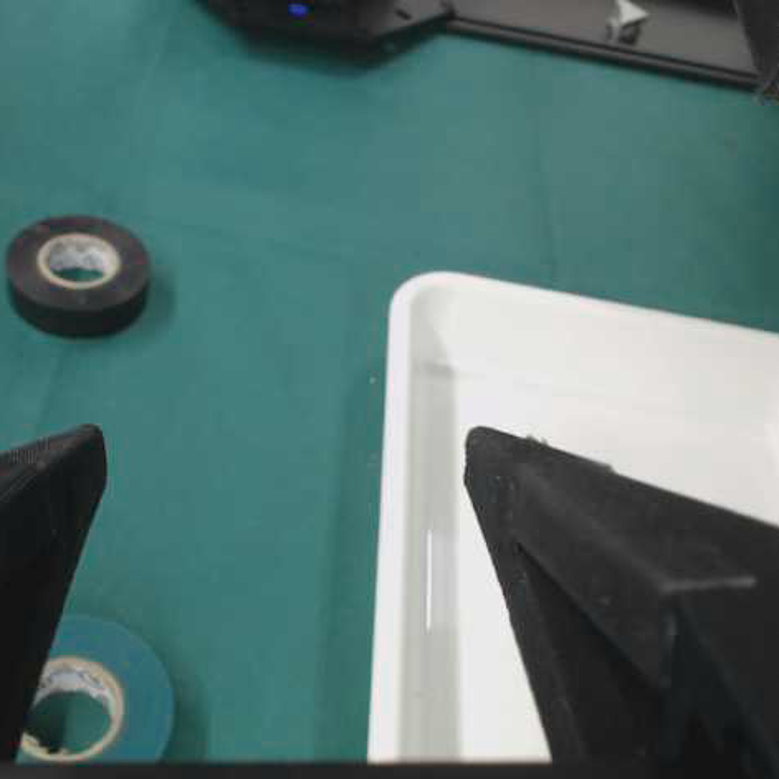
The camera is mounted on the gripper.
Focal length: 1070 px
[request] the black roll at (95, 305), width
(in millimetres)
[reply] approximately 62 millimetres
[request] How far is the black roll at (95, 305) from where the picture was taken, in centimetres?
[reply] approximately 47.5 centimetres
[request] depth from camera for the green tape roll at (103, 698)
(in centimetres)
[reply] approximately 36.8 centimetres
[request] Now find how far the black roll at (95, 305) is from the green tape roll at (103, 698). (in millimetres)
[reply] approximately 182 millimetres
